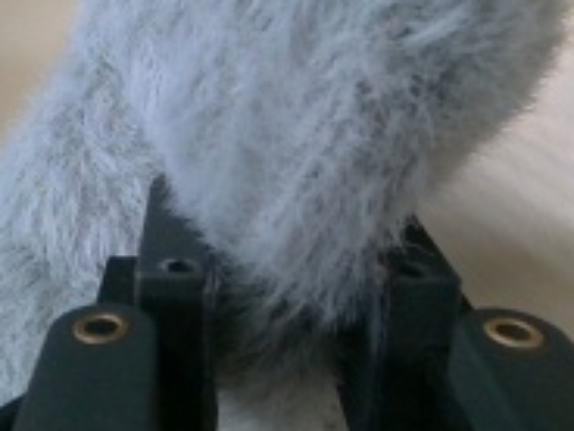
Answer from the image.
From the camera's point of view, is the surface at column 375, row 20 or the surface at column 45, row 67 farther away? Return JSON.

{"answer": "surface at column 45, row 67"}

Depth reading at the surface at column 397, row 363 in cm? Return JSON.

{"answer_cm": 8.1}

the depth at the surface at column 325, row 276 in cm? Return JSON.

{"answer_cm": 8.6}

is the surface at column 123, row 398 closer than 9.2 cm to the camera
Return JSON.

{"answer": true}

